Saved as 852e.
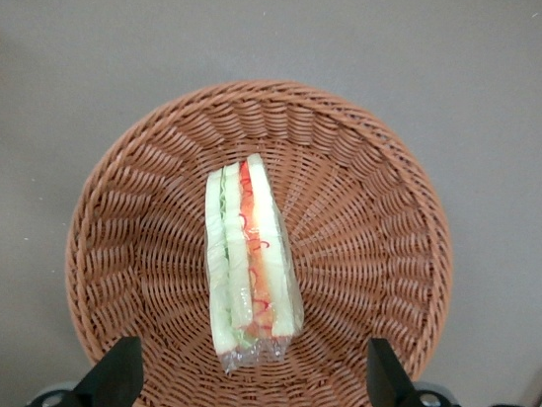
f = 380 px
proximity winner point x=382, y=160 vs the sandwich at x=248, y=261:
the sandwich at x=248, y=261
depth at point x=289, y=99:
11.0 inches
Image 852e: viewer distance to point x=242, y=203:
10.2 inches
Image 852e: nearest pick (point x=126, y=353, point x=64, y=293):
point x=126, y=353
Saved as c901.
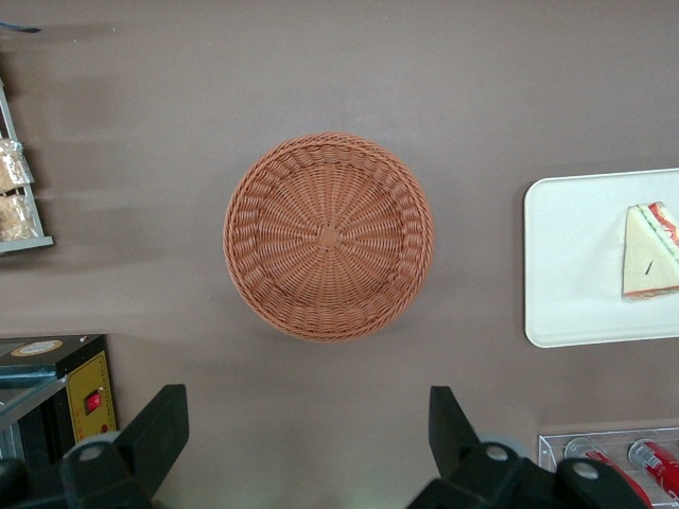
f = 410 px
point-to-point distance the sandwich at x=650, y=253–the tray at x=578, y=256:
3.9 inches
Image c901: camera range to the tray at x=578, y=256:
25.0 inches
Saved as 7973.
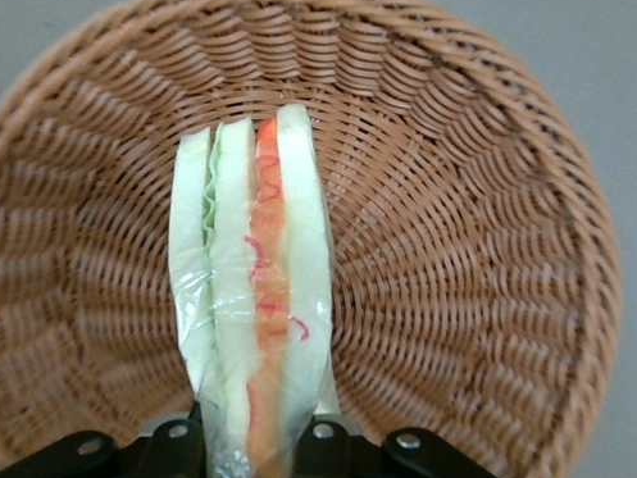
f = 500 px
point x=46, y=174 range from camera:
8.7 inches
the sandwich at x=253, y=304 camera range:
5.6 inches
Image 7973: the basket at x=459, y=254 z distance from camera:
9.9 inches
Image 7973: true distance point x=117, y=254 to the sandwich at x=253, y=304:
5.4 inches
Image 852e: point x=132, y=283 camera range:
13.0 inches
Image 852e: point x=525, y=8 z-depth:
13.0 inches
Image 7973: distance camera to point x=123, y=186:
9.6 inches
